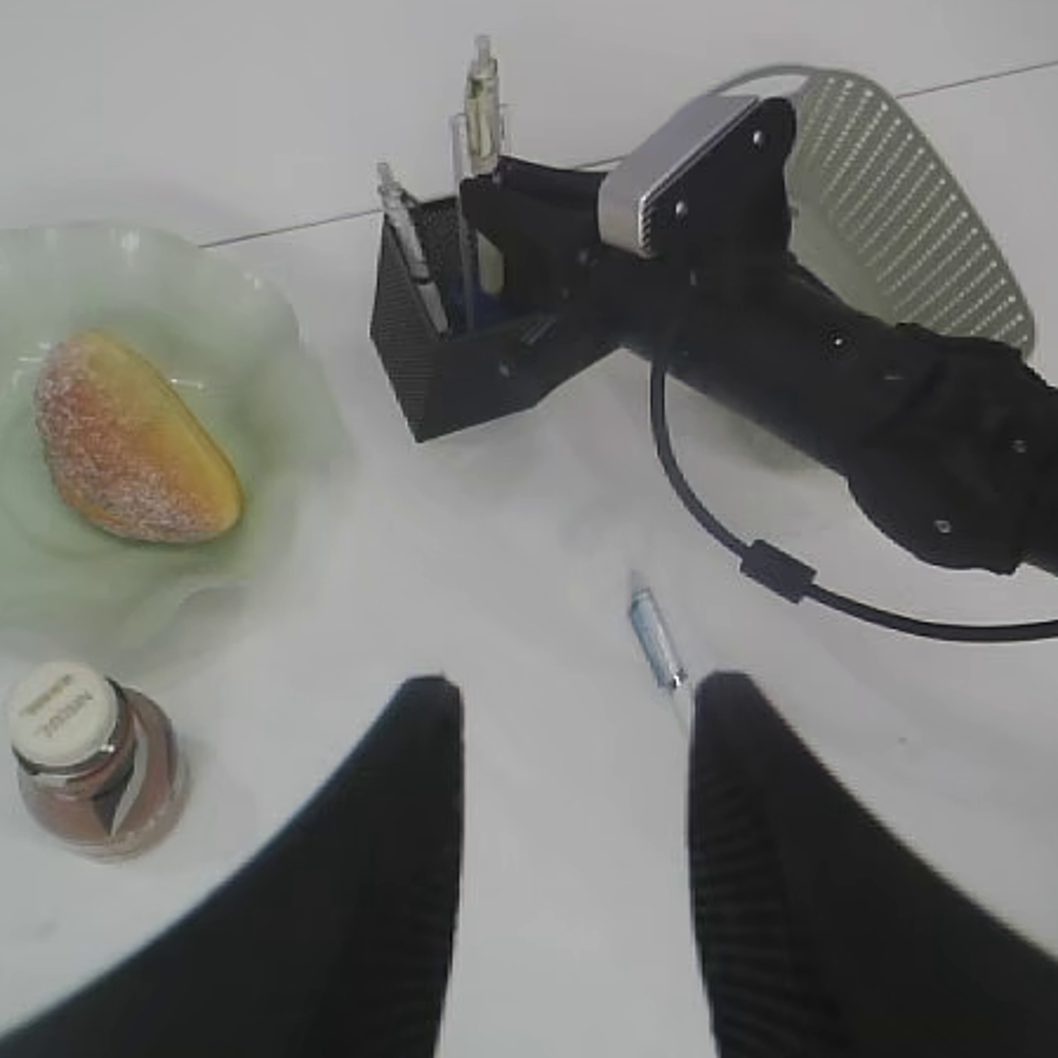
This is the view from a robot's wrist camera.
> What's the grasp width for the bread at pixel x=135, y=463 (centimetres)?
7 cm or so.
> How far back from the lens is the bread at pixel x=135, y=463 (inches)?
Around 20 in.
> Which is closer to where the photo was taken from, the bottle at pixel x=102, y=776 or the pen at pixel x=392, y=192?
Should be the bottle.
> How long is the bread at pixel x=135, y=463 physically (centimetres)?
Best guess, 11 cm.
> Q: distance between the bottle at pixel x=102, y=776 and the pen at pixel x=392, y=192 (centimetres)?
Looks like 28 cm.
